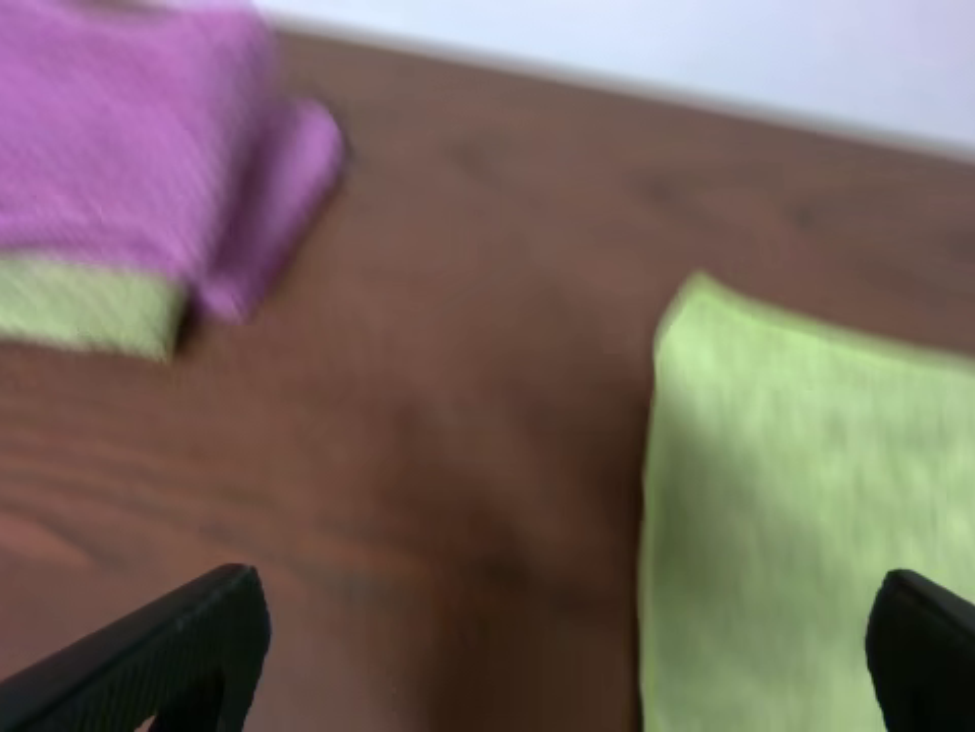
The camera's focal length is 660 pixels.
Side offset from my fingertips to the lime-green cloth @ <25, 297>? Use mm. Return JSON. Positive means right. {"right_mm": -197}
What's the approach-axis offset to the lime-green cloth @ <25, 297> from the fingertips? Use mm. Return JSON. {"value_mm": 155}
